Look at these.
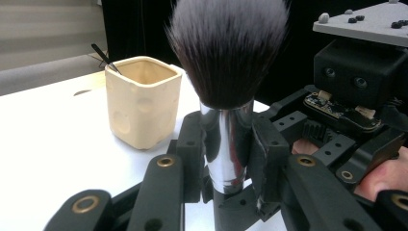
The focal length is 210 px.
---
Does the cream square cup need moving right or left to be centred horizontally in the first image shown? right
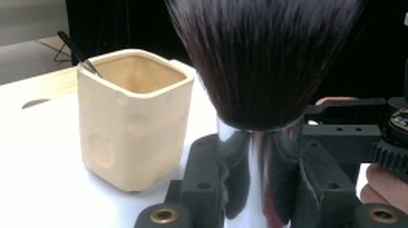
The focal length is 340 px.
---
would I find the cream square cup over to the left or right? left
